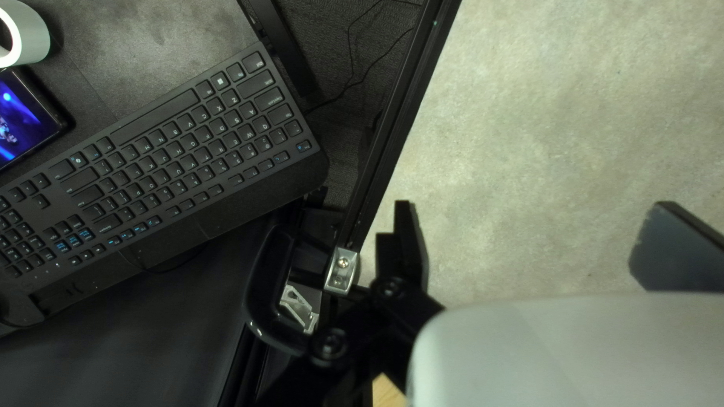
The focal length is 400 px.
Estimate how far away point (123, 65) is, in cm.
42.6
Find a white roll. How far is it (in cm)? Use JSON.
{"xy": [21, 19], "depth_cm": 38.3}
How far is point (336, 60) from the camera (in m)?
1.106
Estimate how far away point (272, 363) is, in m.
0.699
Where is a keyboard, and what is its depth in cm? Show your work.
Pixel: (222, 133)
Endpoints: (110, 125), (167, 227)
Span in the image = √((167 - 110)² + (227 - 125)²) = 117 px
Physical span ≈ 12.7 cm
Depth = focal length · physical span / span in the image = 400 · 12.7 / 117 = 43.4 cm
